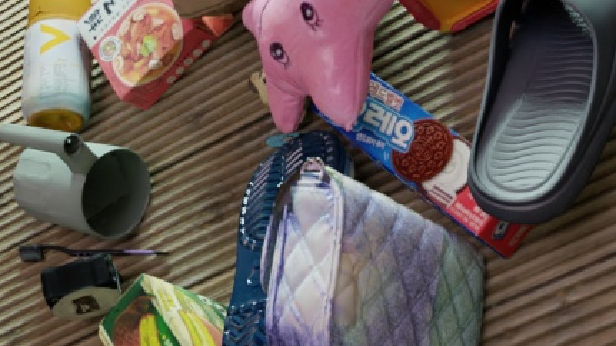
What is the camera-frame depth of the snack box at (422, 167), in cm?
103.3
